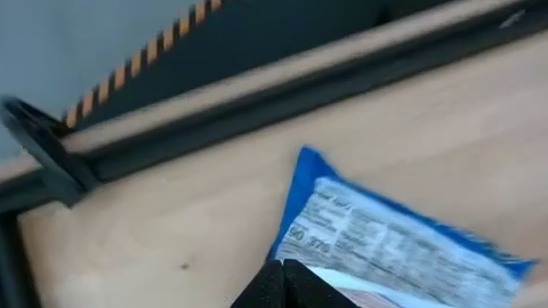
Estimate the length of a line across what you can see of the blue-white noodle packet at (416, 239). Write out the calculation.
Physical size ≈ 13.7 cm
Endpoints: (286, 201), (527, 272)
Apparent size = √((527 - 286)² + (272 - 201)²) = 251 px
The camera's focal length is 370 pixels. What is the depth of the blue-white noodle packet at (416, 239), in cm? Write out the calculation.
Distance from the camera = focal length × physical size / apparent size = 370 × 13.7 / 251 = 20.2 cm
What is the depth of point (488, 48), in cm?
23.5
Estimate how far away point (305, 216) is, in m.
0.212
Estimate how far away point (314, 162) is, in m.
0.228
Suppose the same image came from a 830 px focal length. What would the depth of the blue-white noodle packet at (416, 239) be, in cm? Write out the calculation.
Distance from the camera = focal length × physical size / apparent size = 830 × 13.7 / 251 = 45.3 cm
